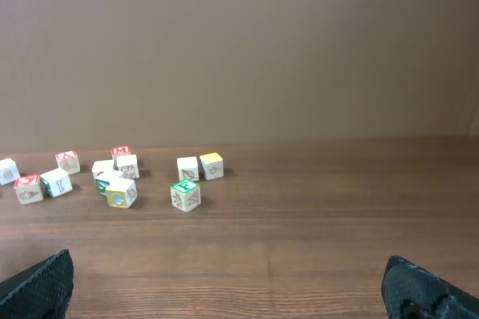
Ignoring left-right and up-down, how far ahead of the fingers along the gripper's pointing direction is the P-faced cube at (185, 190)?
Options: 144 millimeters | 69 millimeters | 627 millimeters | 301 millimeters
301 millimeters
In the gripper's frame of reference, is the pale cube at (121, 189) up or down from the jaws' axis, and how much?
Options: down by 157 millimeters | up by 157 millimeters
down by 157 millimeters
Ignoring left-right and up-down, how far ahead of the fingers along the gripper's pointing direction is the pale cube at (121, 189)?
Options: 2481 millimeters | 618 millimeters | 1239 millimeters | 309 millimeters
309 millimeters
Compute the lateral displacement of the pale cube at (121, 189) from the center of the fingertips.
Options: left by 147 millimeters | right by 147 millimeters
left by 147 millimeters
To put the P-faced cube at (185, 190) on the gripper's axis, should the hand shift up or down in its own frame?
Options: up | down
down
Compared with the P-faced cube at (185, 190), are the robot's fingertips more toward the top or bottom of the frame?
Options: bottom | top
bottom
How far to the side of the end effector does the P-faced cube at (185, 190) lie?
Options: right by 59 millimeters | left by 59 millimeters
left by 59 millimeters
